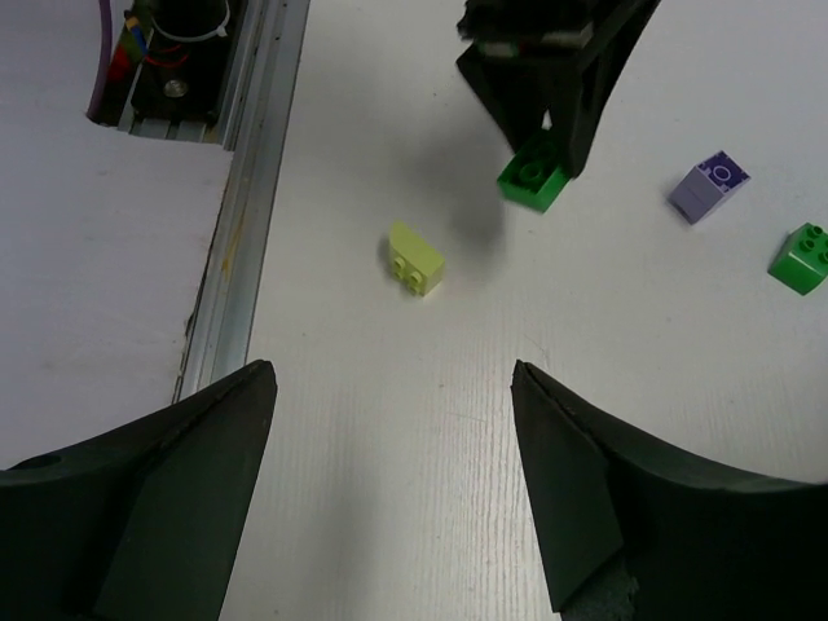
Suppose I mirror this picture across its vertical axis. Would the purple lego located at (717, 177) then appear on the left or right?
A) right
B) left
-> B) left
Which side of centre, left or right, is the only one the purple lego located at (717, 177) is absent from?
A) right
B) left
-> B) left
